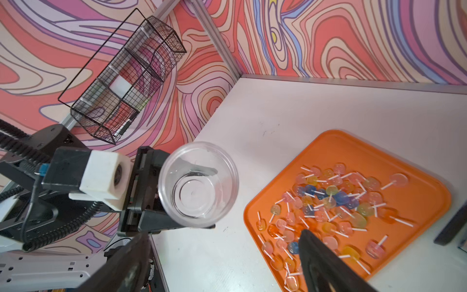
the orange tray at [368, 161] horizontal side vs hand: right
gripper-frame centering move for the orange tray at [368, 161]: 0.288 m to the right, 0.087 m down
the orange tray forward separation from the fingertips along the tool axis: 0.222 m
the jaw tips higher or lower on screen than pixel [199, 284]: higher
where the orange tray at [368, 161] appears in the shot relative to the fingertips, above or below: above
